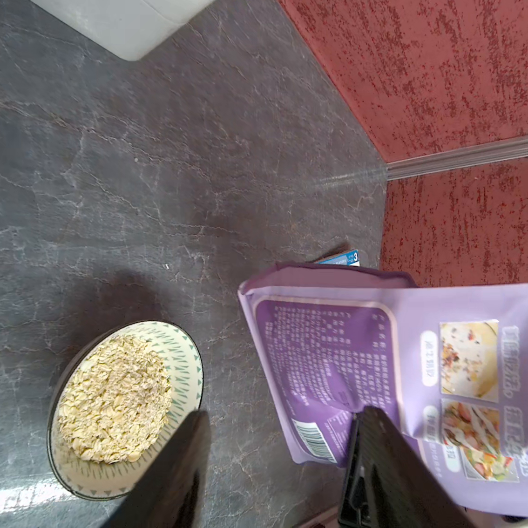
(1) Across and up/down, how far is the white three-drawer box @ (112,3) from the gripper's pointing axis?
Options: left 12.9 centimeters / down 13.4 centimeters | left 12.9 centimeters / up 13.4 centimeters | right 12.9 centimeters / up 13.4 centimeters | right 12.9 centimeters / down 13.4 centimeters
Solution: left 12.9 centimeters / up 13.4 centimeters
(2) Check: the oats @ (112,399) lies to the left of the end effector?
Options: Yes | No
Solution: Yes
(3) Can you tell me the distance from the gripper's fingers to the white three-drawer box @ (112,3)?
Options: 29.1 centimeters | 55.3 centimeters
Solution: 29.1 centimeters
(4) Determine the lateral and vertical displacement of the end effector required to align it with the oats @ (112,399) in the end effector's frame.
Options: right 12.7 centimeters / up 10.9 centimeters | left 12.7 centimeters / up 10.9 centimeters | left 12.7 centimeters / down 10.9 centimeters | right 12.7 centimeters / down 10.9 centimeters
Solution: left 12.7 centimeters / down 10.9 centimeters
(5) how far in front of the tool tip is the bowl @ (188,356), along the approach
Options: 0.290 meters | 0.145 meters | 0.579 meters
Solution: 0.145 meters
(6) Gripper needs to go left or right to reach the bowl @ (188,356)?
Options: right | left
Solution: left
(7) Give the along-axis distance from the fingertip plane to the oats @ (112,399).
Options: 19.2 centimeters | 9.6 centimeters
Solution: 9.6 centimeters
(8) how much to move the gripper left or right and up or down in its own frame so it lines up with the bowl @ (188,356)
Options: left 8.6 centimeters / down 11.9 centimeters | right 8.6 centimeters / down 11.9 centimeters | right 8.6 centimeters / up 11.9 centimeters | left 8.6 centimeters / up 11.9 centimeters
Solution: left 8.6 centimeters / down 11.9 centimeters
